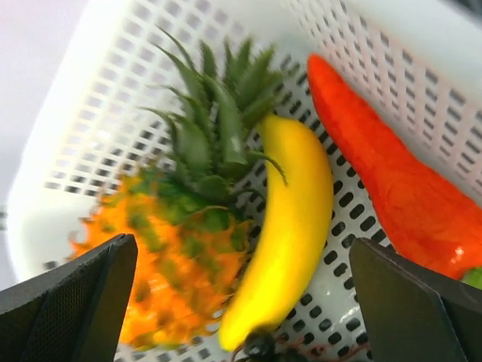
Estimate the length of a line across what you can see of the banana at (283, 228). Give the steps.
Physical span ~ 12.1 cm
Endpoints: (264, 327), (304, 125)
Apparent span = sqrt((304 - 264)**2 + (327 - 125)**2) = 206 px
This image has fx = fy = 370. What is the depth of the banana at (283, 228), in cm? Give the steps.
Depth = focal length * physical span / apparent span = 370 * 12.1 / 206 = 21.7 cm
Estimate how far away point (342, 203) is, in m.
0.220
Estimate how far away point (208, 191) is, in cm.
20.4
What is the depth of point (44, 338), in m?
0.082
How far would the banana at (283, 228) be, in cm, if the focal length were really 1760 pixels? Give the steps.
Depth = focal length * physical span / apparent span = 1760 * 12.1 / 206 = 103.4 cm
